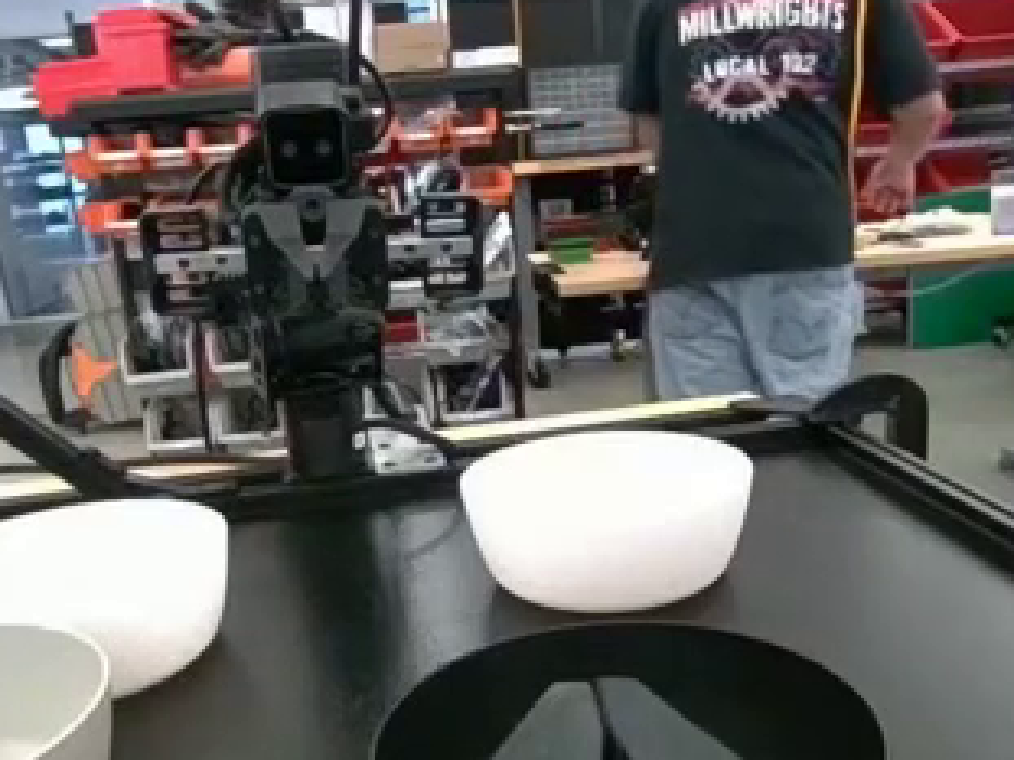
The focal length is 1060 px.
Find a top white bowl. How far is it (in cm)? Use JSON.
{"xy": [624, 543], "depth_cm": 53.3}
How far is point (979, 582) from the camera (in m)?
0.546
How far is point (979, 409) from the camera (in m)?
3.581
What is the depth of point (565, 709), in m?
0.097
